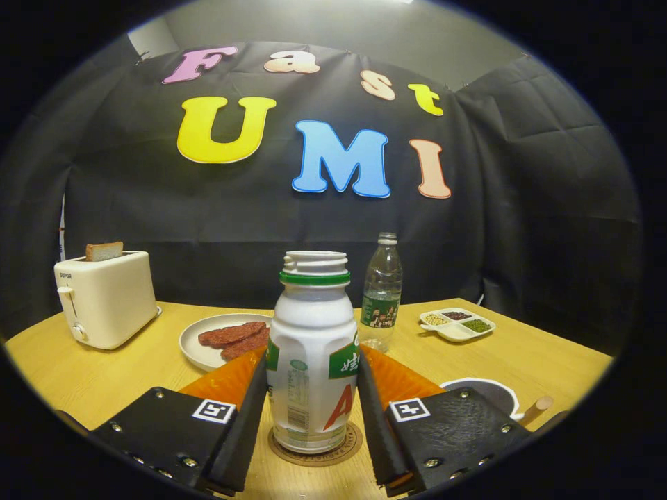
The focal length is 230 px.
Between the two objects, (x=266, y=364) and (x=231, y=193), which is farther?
(x=231, y=193)

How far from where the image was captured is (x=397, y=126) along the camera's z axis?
2.489 feet

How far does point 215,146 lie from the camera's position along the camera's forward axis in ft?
1.78

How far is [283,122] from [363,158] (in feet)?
0.98

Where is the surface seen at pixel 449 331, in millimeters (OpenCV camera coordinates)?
(222, 172, 363)

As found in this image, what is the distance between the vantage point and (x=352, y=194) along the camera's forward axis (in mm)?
701

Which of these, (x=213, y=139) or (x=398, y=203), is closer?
(x=213, y=139)

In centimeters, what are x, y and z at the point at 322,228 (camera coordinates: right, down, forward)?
(-3.1, -7.5, 67.2)

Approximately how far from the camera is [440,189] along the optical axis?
83.0cm

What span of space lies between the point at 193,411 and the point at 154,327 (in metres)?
0.40

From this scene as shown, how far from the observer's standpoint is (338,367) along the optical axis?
0.10 m

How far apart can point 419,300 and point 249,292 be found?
61.6 cm

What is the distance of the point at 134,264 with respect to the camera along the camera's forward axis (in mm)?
288

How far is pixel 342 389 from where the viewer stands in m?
0.10

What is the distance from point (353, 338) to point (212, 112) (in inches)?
31.62

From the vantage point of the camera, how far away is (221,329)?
32.8 centimetres

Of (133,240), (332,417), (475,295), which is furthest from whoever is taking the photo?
(475,295)
